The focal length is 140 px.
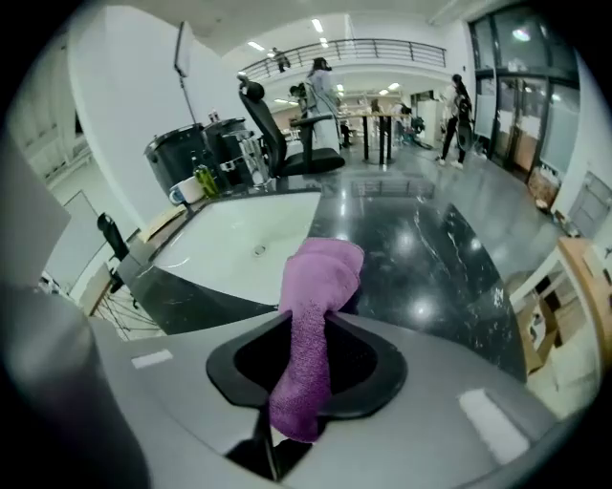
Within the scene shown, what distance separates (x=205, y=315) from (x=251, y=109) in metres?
1.048

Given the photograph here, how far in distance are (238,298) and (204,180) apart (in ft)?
1.702

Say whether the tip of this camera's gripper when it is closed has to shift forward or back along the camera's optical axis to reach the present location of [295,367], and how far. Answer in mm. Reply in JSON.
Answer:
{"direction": "back", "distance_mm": 20}

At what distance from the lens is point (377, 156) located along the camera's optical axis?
233.0 cm

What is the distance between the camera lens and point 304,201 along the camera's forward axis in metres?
0.334

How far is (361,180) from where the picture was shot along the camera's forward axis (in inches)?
13.74

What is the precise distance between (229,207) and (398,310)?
456 mm

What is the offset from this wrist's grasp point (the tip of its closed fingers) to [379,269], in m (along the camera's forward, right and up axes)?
(0.054, 0.093, 0.017)

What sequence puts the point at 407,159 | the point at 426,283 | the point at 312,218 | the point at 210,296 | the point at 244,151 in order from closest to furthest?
the point at 426,283
the point at 210,296
the point at 312,218
the point at 244,151
the point at 407,159

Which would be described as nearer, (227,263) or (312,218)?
(227,263)

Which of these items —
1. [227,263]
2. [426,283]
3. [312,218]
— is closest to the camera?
[426,283]

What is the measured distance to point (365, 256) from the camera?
0.178 meters

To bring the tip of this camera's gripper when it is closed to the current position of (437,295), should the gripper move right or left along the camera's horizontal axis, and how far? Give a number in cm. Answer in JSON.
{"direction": "right", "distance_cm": 14.7}

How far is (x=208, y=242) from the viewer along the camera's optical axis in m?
0.279

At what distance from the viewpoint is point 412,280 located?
140 mm

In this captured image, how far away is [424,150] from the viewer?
2487 mm

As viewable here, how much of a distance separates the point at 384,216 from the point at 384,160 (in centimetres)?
260.4

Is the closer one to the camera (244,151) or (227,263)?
(227,263)

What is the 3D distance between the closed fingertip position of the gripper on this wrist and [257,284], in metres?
0.097

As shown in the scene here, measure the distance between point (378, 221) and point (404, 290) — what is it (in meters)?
0.125

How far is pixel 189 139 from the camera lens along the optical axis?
2.923 ft

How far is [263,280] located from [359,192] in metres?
0.265

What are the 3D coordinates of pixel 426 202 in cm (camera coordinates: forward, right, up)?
(23.3, 23.7, 7.2)

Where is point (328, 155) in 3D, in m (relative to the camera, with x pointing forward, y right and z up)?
(0.937, 0.152, 0.601)

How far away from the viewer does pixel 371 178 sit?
1.149 feet

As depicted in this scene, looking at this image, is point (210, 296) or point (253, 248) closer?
point (210, 296)

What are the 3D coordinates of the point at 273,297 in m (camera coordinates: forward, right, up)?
(0.164, -0.041, -0.069)
